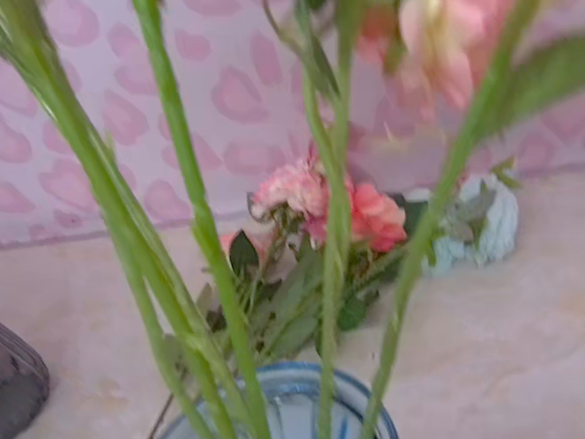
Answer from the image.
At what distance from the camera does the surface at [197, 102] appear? I'd estimate 0.694 m.
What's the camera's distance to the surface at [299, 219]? Somewhere near 0.584 m.
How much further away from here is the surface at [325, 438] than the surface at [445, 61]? That's about 0.056 m.
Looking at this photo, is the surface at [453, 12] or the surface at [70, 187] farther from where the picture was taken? The surface at [70, 187].
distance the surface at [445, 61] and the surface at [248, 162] I'd say 0.574 m.
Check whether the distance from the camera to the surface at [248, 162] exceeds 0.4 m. Yes.
